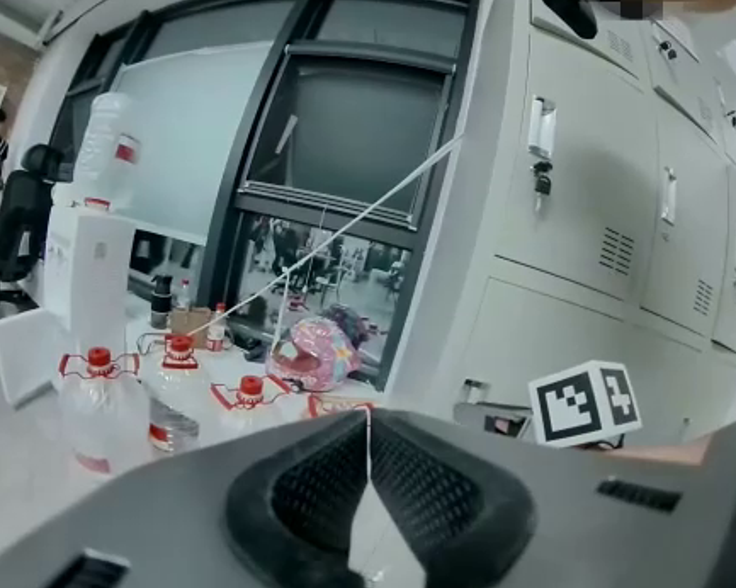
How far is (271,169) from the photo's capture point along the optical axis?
3.958 ft

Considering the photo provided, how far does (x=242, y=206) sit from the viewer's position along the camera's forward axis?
3.670 feet

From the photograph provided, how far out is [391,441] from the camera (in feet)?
0.312

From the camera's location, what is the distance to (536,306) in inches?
13.18

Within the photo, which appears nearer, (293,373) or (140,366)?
(140,366)

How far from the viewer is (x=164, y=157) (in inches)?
47.76

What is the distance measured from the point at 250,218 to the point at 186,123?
802mm

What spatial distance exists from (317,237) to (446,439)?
1197mm

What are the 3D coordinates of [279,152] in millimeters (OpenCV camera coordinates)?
(-465, -745, 1200)

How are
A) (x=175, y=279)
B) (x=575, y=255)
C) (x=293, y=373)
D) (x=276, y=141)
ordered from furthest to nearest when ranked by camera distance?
(x=175, y=279) > (x=276, y=141) > (x=293, y=373) > (x=575, y=255)

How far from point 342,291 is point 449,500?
4.069 ft

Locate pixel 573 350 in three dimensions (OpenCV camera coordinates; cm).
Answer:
(32.0, 9.1, 33.5)

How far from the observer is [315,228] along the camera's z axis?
1.198m

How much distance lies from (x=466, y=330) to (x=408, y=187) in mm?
896

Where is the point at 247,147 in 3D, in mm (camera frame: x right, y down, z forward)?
(-585, -710, 1067)

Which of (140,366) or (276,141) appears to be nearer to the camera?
(140,366)

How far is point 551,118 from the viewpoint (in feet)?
0.983

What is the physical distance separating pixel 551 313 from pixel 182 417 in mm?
989

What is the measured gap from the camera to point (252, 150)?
1082mm

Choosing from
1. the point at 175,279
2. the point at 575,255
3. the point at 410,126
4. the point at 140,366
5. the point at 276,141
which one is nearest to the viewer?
the point at 575,255

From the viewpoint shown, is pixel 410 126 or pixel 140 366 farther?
pixel 410 126

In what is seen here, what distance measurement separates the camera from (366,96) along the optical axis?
3.510ft

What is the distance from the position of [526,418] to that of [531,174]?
0.323 m
